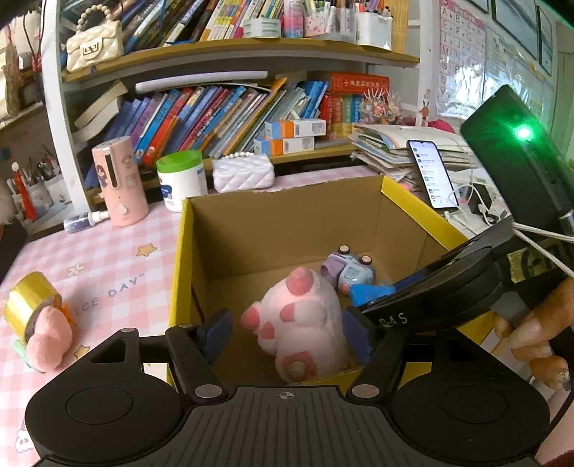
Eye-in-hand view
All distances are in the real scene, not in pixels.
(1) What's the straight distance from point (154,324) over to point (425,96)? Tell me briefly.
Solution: Best guess: 0.882m.
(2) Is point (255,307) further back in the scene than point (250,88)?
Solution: No
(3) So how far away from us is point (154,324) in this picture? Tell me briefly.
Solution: About 0.280m.
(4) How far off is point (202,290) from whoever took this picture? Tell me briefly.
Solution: 0.264m, roughly.
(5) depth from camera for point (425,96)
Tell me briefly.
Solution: About 0.649m.
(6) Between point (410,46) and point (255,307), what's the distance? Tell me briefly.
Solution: Just about 0.862m.
